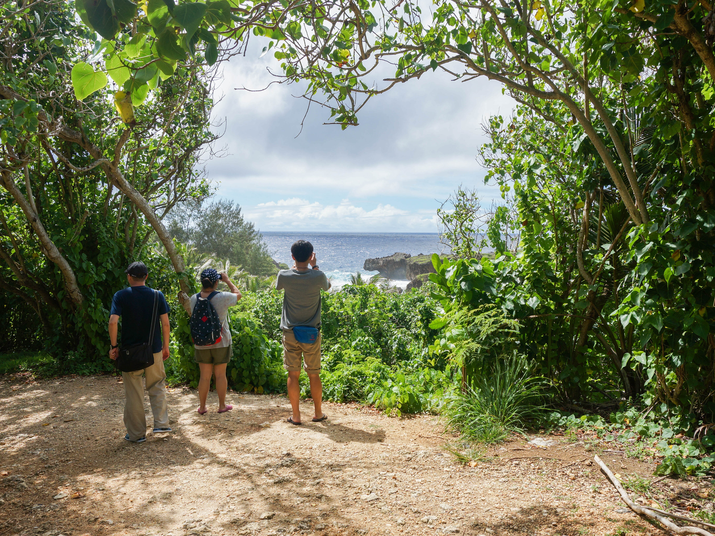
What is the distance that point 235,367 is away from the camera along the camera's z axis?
21.2ft

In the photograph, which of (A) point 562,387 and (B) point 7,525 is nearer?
(B) point 7,525

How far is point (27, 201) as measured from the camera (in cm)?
701

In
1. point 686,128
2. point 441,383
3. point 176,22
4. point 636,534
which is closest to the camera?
point 176,22

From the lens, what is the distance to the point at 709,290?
3.25 m

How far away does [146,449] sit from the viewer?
13.6 feet

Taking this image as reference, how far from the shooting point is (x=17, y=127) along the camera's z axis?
430 cm

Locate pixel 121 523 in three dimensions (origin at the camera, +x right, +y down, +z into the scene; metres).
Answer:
(-1.45, 1.57, 2.82)

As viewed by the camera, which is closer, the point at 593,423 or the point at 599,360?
the point at 593,423

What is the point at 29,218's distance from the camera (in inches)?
271

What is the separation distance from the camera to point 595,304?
176 inches

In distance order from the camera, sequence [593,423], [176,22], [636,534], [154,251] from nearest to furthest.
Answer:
[176,22] → [636,534] → [593,423] → [154,251]

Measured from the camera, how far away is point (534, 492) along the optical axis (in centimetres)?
300

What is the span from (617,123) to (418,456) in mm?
3475

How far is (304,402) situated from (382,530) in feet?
11.1

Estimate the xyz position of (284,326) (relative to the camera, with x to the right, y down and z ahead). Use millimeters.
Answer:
(-736, 587, 4627)

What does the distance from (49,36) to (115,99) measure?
6.55m

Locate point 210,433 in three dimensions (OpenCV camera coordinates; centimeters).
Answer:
(-145, 164, 456)

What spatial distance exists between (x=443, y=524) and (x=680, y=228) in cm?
254

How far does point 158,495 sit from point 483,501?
2.20 metres

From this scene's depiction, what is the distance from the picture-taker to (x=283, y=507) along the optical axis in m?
2.96

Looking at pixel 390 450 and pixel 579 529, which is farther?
pixel 390 450

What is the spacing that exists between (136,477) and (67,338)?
18.4 ft
